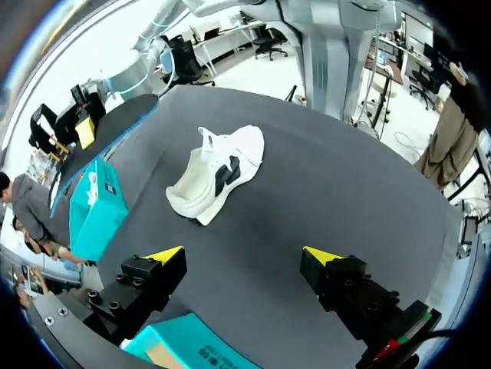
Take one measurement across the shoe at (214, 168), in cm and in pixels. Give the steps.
Physical size: about 13.7 cm
Edge pixels: (190, 155), (242, 183)
Apparent size = sqrt((242 - 190)^2 + (183 - 155)^2) = 59 px
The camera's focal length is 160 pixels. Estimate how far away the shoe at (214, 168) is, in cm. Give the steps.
Distance from the camera = focal length * physical size / apparent size = 160 * 13.7 / 59 = 37.2 cm
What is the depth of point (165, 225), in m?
0.401
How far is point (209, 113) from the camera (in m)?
0.580
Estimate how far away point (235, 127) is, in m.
0.495
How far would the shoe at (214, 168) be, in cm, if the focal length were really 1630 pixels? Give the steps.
Distance from the camera = focal length * physical size / apparent size = 1630 * 13.7 / 59 = 378.5 cm
